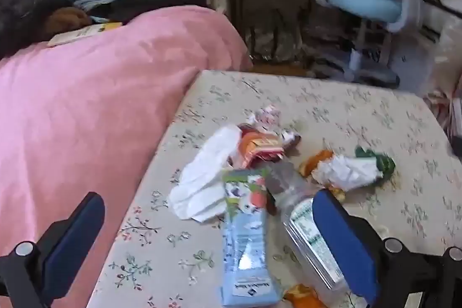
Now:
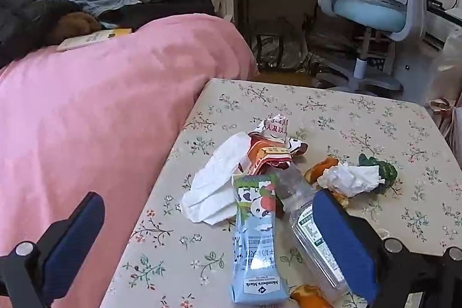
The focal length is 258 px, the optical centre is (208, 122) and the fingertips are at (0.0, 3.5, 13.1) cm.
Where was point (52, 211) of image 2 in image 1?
[38, 211]
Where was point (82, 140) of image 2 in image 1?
[68, 137]
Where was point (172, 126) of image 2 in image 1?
[160, 119]
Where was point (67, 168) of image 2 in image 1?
[53, 166]
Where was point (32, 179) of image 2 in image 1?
[18, 178]
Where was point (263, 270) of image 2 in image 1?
[253, 270]
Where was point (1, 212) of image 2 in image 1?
out of view
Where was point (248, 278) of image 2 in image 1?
[237, 279]
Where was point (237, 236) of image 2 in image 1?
[226, 234]
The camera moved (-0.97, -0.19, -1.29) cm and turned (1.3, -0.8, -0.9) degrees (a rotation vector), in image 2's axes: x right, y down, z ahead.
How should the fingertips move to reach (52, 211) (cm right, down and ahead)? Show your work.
Match in image 1: (38, 211)
Lens distortion: too large to triangulate
Estimated depth ≈ 22.9 cm
Right of the camera ≈ -16.8 cm
Down from the camera ≈ 9.6 cm
From the fingertips = (right, down, depth) − fingertips = (-16.8, 9.6, 22.9) − (0.0, 3.5, 13.1) = (-16.8, 6.1, 9.8) cm
Between the fingers? no
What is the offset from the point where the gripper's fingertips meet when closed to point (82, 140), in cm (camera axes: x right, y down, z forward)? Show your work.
Match in image 1: (68, 137)
Lens distortion: too large to triangulate
Estimated depth ≈ 31.5 cm
Right of the camera ≈ -16.9 cm
Down from the camera ≈ 2.4 cm
From the fingertips = (right, down, depth) − fingertips = (-16.9, 2.4, 31.5) − (0.0, 3.5, 13.1) = (-16.9, -1.1, 18.4) cm
Between the fingers? no
